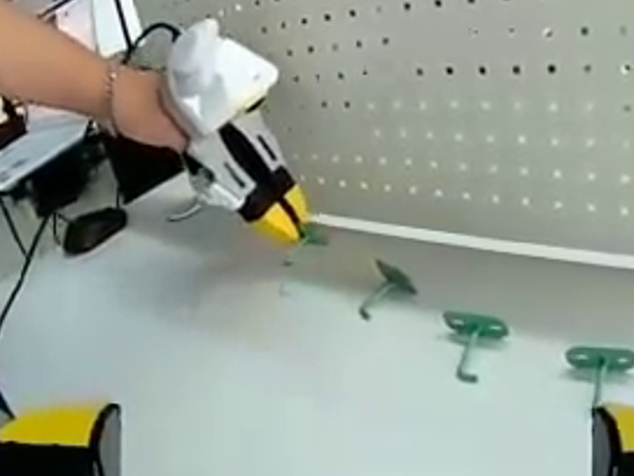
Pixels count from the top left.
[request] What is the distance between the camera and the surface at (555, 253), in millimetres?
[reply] About 359 mm
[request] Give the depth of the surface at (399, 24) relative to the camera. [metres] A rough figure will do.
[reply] About 0.34 m
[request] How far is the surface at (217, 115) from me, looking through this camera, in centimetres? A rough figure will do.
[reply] About 35 cm
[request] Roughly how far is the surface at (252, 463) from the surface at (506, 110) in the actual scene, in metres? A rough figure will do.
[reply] About 0.29 m
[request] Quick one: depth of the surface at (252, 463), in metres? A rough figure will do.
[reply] About 0.27 m
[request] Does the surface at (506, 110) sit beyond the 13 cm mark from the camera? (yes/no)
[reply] Yes
